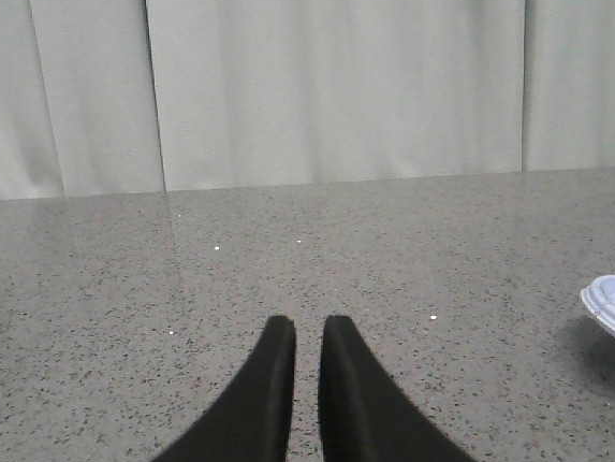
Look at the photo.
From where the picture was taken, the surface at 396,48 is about 0.591 meters away.
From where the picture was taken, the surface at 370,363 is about 0.093 meters away.
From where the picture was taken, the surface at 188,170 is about 0.631 meters away.
